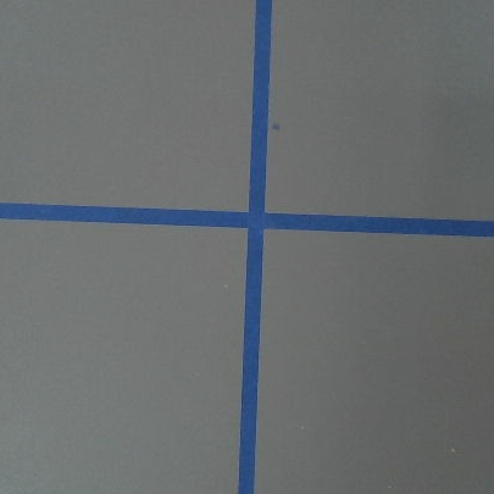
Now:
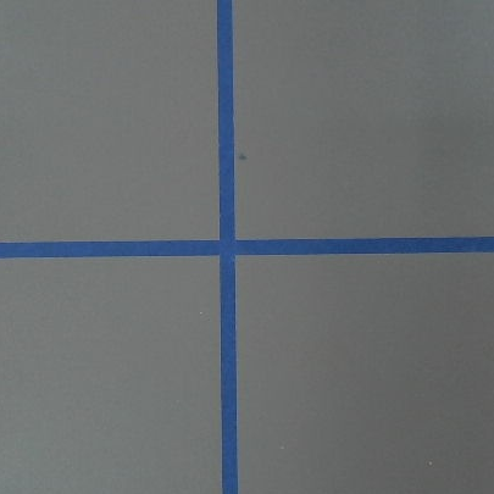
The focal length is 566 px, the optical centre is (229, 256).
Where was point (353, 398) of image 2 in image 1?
[376, 380]
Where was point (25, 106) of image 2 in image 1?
[52, 62]
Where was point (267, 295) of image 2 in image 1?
[294, 272]
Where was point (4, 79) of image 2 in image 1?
[31, 33]
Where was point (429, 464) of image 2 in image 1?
[450, 450]
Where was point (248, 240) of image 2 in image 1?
[277, 214]
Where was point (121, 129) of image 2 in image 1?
[151, 92]
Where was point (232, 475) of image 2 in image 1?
[249, 451]
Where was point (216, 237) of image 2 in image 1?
[245, 209]
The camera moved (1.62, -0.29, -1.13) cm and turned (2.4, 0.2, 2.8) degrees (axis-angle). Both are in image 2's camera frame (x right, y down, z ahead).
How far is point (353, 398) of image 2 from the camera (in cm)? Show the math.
Match in image 1: (376, 380)
Lens distortion: small
With the camera's turn undone = (376, 380) rotated by (-2.4, -0.2, -2.8) degrees = (382, 398)
Parallax in x = 382 - 353 = 29 px
Pixels from centre = 382 - 229 = 153 px
Depth = (focal length * move right - pixels from centre * move ahead) / parallax = (566 * 1.62 - 153 * (-1.13)) / 29 = (916.92 - (-172.89)) / 29 = 1089.81 / 29 = 37.6 cm
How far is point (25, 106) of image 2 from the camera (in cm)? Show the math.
Match in image 1: (52, 62)
Lens distortion: small
With the camera's turn undone = (52, 62) rotated by (-2.4, -0.2, -2.8) degrees = (44, 97)
Parallax in x = 44 - 25 = 19 px
Pixels from centre = 44 - 229 = -185 px
Depth = (focal length * move right - pixels from centre * move ahead) / parallax = (566 * 1.62 - (-185) * (-1.13)) / 19 = (916.92 - 209.05) / 19 = 707.87 / 19 = 37.3 cm
